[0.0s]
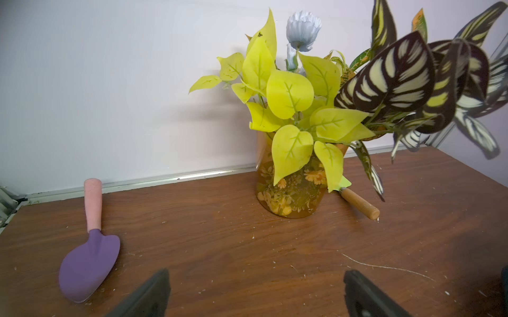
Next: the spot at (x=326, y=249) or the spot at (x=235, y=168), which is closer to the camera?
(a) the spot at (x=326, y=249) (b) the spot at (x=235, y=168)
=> (a) the spot at (x=326, y=249)
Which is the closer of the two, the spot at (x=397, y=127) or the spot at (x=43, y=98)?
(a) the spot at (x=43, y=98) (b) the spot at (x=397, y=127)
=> (b) the spot at (x=397, y=127)
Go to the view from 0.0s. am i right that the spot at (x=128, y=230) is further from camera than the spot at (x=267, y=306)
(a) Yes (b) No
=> (a) Yes
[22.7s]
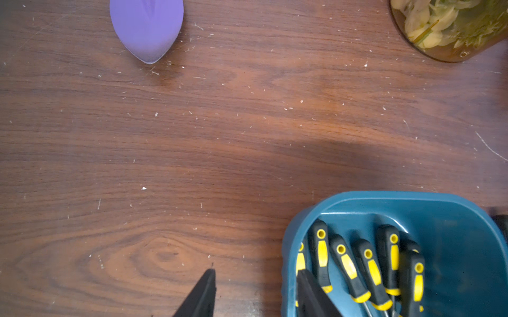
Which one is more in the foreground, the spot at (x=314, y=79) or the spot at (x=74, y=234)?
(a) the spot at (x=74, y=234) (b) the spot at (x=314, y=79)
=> (a) the spot at (x=74, y=234)
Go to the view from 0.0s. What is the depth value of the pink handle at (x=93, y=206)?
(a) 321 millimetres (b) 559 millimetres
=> (a) 321 millimetres
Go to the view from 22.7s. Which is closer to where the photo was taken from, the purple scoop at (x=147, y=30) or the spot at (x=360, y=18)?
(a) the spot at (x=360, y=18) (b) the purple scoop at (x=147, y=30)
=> (b) the purple scoop at (x=147, y=30)
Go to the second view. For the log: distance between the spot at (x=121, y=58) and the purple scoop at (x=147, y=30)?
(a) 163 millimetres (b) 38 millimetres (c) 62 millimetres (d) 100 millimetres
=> (b) 38 millimetres
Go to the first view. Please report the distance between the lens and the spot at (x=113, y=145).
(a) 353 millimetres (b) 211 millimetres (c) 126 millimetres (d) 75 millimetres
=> (a) 353 millimetres
